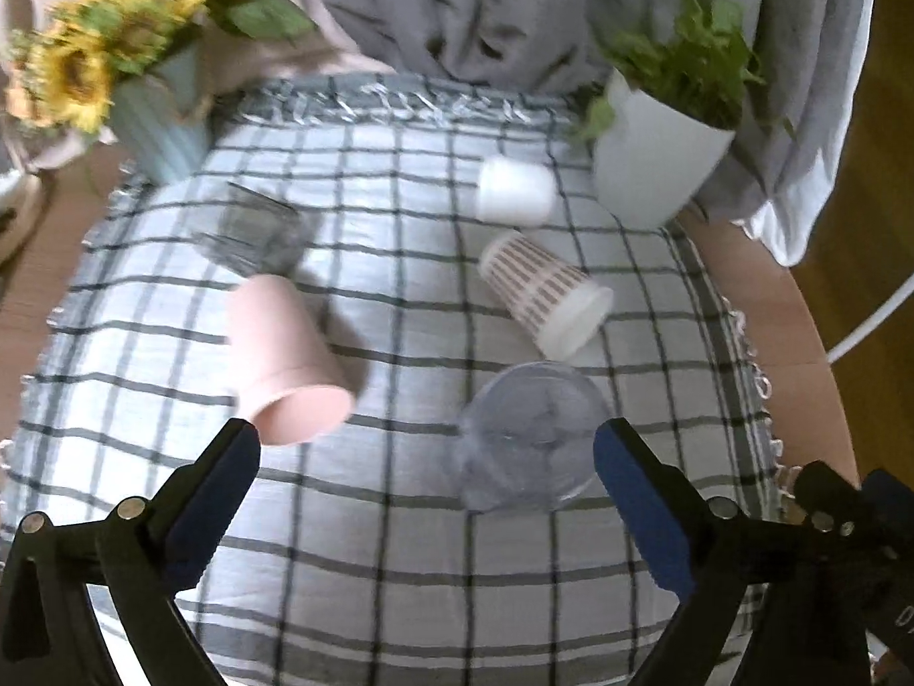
Imagine showing someone this image flipped left-to-right; which object would they see farther right, the pink cup at pixel (291, 387) or the houndstooth paper cup at pixel (559, 305)?
A) the houndstooth paper cup B) the pink cup
Answer:
B
If the white cup at pixel (518, 193) stays put and the pink cup at pixel (291, 387) is nudged so they separate, which way is the pink cup at pixel (291, 387) nudged, left or right, as the camera sees it?
A) left B) right
Answer:
A
